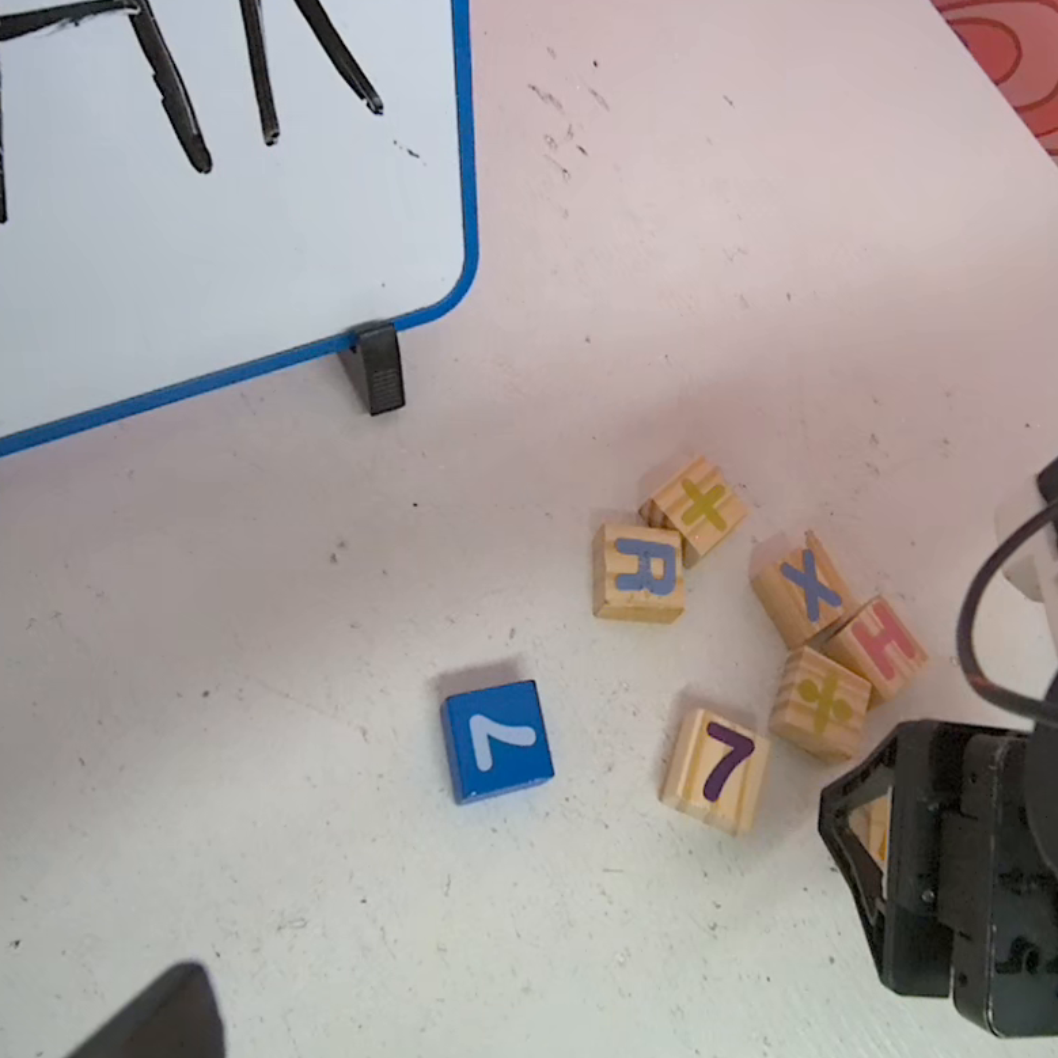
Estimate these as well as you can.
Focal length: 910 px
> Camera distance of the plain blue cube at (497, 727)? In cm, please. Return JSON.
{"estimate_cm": 28.6}
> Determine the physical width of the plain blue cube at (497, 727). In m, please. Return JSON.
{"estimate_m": 0.030}
